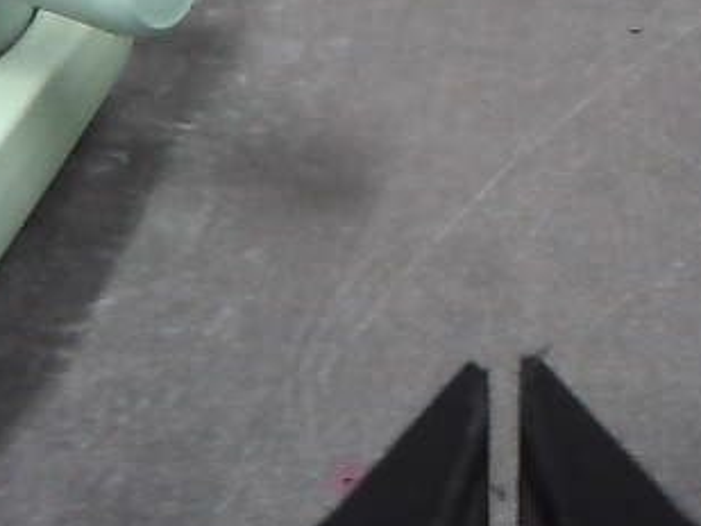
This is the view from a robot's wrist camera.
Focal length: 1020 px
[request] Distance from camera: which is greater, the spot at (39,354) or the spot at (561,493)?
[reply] The spot at (39,354) is more distant.
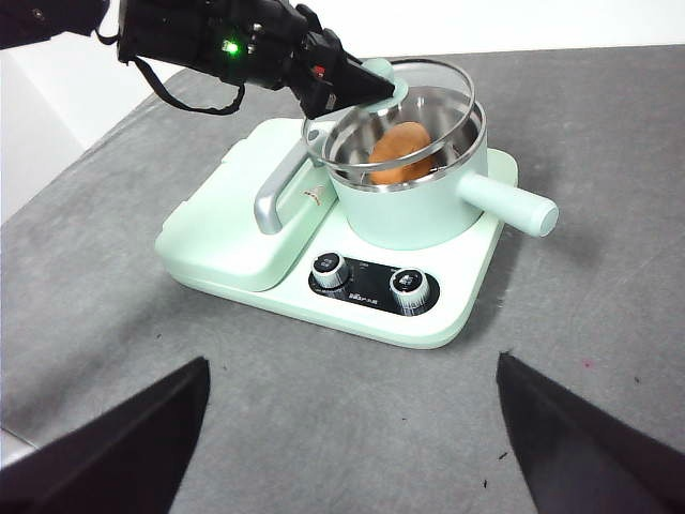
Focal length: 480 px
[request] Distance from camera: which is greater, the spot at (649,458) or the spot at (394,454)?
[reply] The spot at (394,454) is more distant.
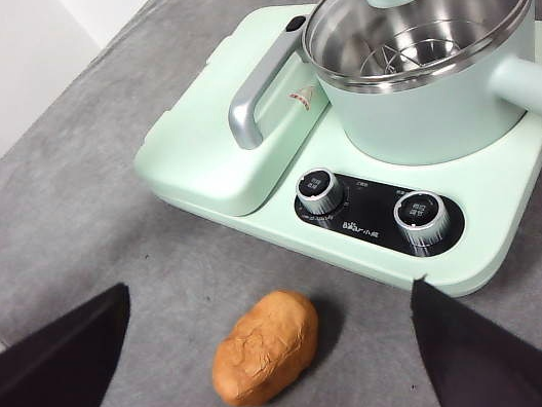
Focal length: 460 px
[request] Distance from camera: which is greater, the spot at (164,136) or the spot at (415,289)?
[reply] The spot at (164,136) is more distant.
